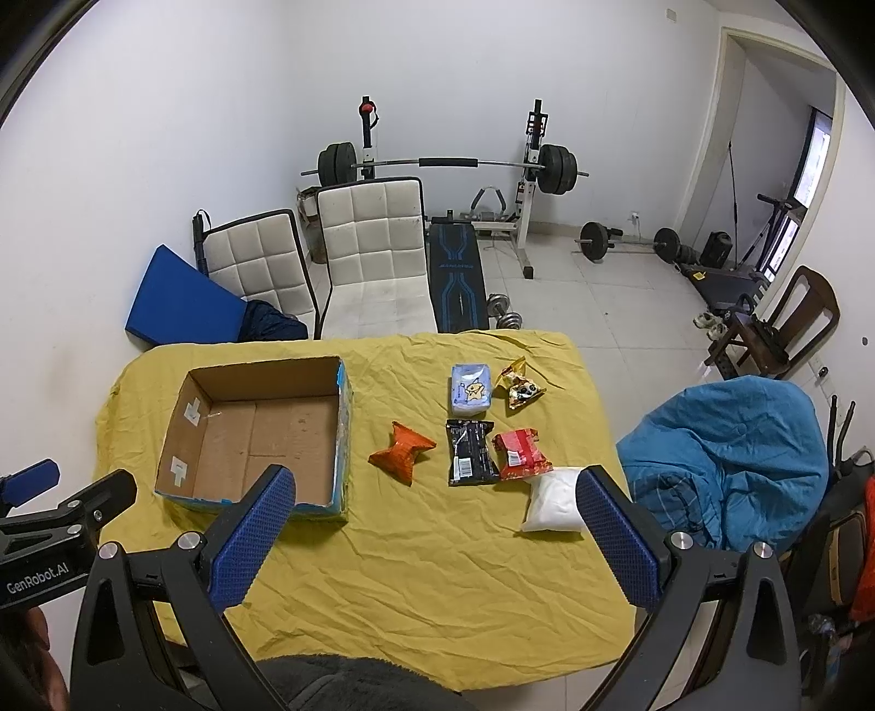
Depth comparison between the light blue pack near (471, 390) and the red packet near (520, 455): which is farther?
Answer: the light blue pack
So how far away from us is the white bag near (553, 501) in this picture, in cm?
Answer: 45 centimetres
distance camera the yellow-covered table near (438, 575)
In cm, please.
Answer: 44 centimetres
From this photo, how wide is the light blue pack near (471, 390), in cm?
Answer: 7 centimetres
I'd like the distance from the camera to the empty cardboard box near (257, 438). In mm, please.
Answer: 563 millimetres
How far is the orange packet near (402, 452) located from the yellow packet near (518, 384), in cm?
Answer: 24 centimetres
